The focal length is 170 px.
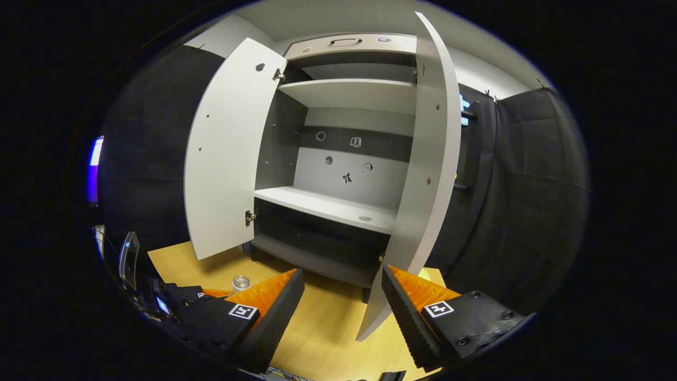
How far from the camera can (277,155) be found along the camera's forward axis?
61.0 centimetres

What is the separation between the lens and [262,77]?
381 mm

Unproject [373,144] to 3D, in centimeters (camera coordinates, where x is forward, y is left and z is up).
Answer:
(62.6, -13.1, 22.3)

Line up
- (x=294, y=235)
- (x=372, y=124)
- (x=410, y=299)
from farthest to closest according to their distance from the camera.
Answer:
(x=294, y=235) > (x=372, y=124) > (x=410, y=299)

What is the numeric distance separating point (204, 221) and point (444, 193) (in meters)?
0.548

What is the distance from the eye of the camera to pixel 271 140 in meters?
0.552

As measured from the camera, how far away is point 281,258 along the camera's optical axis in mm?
549

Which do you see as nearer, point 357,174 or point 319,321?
point 319,321

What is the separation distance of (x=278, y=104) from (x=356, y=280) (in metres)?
0.760

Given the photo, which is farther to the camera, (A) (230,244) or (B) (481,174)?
(B) (481,174)

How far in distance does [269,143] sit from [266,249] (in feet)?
1.463

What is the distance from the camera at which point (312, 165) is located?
718mm

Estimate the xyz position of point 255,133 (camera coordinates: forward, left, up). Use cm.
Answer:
(46.6, 27.5, 22.8)

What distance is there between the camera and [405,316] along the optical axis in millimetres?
70

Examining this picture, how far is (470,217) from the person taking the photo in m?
0.789

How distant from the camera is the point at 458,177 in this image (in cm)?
79.3

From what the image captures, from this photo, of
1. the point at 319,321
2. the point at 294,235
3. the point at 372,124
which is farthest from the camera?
the point at 294,235

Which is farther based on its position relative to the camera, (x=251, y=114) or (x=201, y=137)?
(x=251, y=114)

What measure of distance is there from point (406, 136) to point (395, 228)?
42.0 centimetres

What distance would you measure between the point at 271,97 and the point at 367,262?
2.559 ft

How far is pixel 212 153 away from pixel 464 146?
1.163m

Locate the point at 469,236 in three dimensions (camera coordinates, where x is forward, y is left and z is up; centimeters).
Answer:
(79.3, -81.4, -29.5)

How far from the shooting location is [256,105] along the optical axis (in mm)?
419
